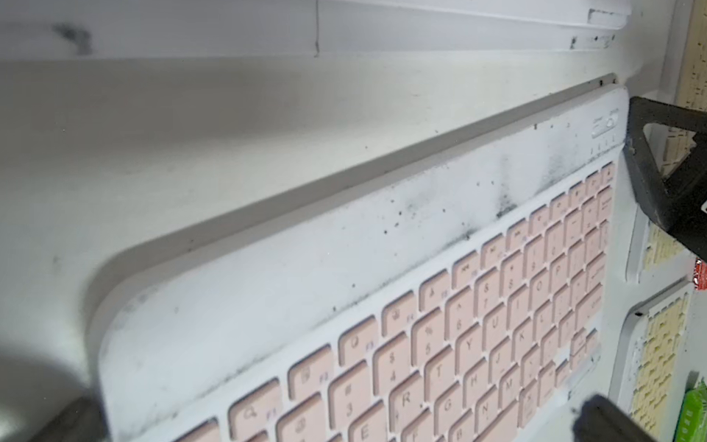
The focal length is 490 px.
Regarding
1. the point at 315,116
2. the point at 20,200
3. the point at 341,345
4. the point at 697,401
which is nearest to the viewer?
the point at 20,200

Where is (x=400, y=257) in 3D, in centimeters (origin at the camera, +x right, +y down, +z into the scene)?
(1.4, 0.9, 14.9)

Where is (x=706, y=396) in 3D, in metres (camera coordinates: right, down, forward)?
(0.357, 0.161, 0.551)

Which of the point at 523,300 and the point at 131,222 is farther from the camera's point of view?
the point at 523,300

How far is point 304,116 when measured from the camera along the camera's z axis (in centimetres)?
11.4

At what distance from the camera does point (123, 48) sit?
0.262 ft

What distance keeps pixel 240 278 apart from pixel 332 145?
0.121 feet

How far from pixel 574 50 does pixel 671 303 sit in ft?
0.942

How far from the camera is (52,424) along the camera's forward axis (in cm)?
8.8

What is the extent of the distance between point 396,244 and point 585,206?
0.138 m

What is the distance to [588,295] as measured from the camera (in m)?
0.276

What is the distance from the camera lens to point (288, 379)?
5.12 inches

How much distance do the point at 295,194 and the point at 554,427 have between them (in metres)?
0.236

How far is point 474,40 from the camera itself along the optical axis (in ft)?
0.474

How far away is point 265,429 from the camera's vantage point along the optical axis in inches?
5.15

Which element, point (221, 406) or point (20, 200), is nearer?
point (20, 200)

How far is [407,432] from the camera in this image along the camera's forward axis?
7.04 inches

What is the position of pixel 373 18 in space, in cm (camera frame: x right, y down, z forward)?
(0.5, -4.5, 11.3)

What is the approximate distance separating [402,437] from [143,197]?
0.123 metres

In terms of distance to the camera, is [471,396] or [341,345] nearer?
[341,345]

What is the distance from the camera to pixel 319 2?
0.101 metres

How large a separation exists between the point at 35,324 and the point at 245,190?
4.4 cm

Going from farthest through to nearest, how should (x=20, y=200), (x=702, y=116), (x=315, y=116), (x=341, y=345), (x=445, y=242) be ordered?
(x=702, y=116) > (x=445, y=242) > (x=341, y=345) > (x=315, y=116) > (x=20, y=200)
